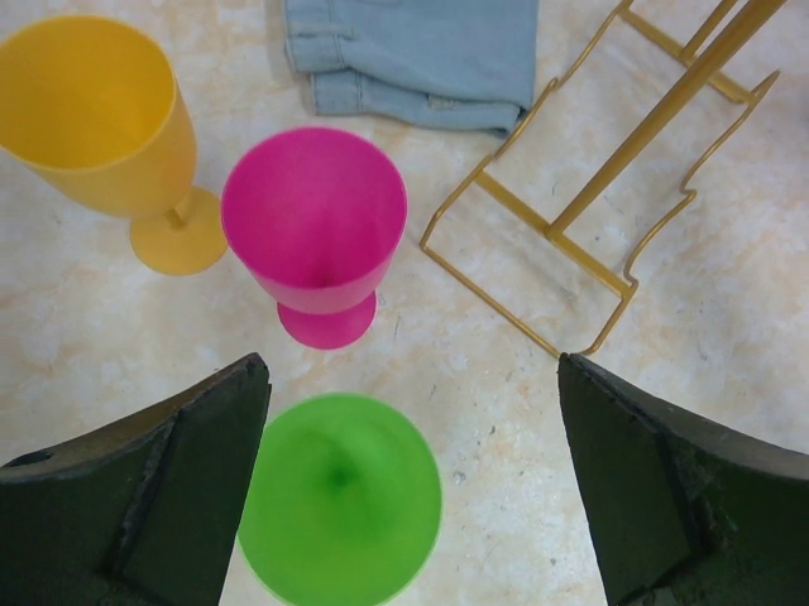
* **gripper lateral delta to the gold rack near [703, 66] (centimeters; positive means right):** 12.1
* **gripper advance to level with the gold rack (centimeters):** 12.9
